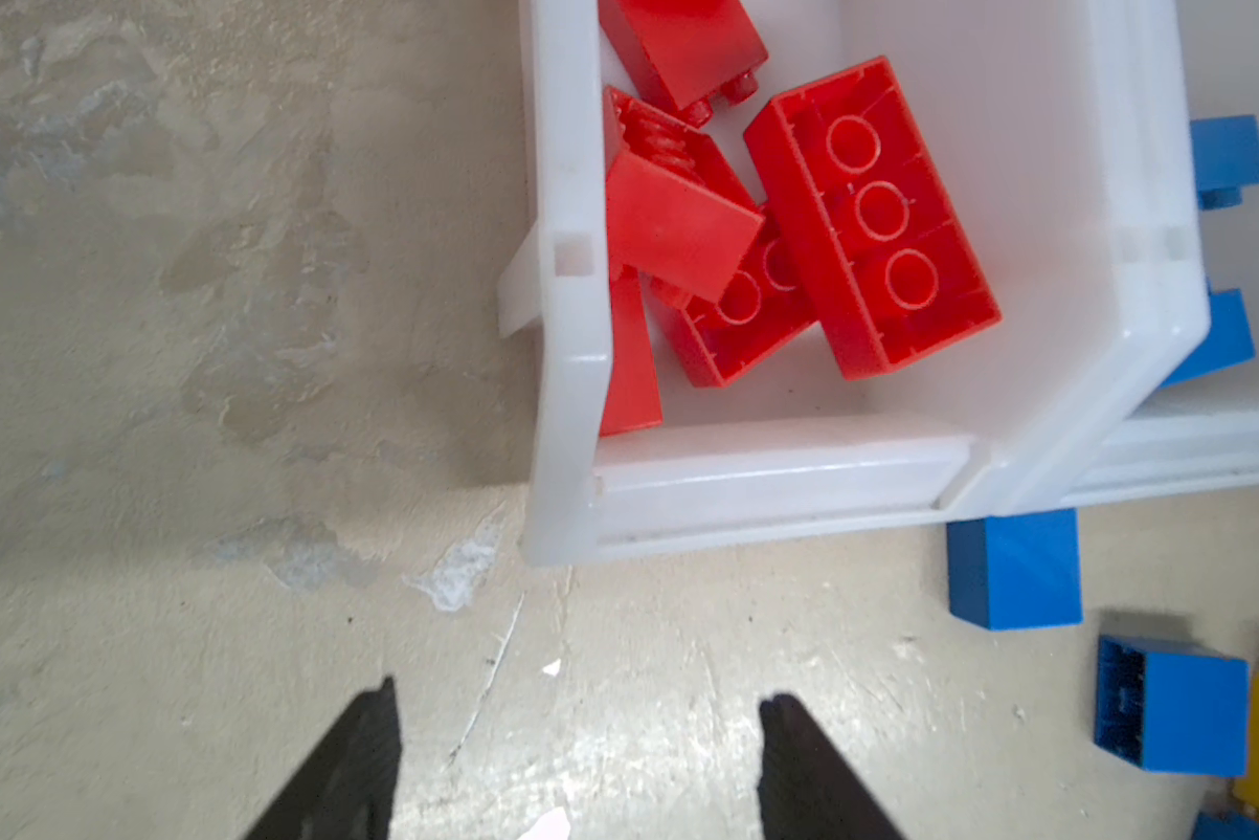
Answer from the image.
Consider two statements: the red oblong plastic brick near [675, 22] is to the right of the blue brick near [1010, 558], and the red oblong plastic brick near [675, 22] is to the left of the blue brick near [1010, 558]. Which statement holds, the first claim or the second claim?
The second claim.
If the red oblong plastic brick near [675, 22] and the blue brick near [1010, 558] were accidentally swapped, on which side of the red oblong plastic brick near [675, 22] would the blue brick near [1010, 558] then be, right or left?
Left.
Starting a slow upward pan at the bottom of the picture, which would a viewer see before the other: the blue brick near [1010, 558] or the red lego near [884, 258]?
The blue brick.
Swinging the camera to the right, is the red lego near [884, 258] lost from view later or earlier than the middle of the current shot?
Later.
